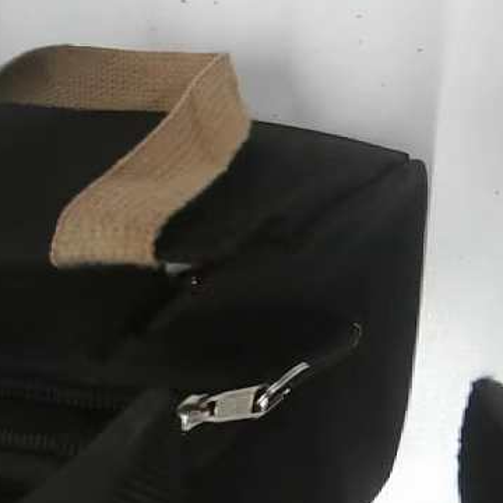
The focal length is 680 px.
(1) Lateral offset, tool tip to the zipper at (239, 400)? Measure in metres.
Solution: From here, 0.021 metres left.
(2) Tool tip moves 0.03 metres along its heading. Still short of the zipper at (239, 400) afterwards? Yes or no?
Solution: yes
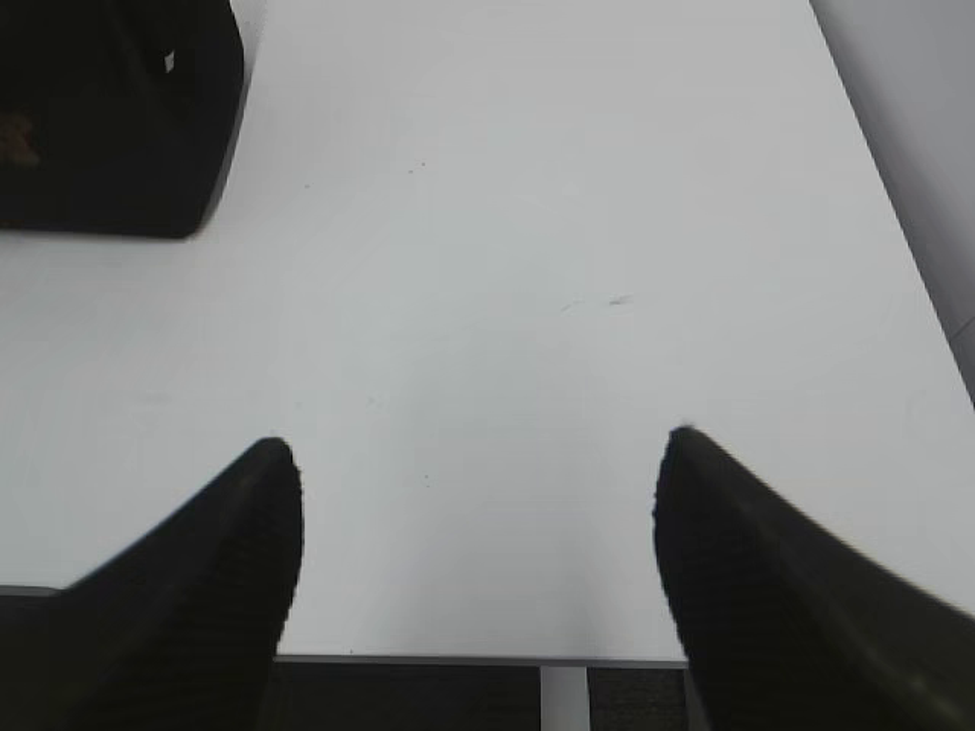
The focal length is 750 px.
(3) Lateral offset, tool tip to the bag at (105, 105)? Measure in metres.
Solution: From here, 0.169 metres left.
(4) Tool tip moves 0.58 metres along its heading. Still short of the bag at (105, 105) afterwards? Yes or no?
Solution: no
